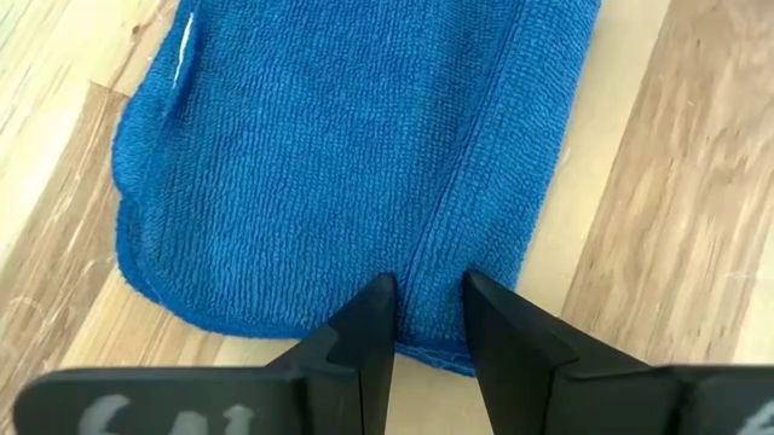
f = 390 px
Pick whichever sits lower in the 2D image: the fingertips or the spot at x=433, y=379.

The spot at x=433, y=379

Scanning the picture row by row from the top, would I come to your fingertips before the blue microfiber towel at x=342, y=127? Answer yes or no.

No

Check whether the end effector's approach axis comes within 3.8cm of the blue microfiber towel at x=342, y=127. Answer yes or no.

No

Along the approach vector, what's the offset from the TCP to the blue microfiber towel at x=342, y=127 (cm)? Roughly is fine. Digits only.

2

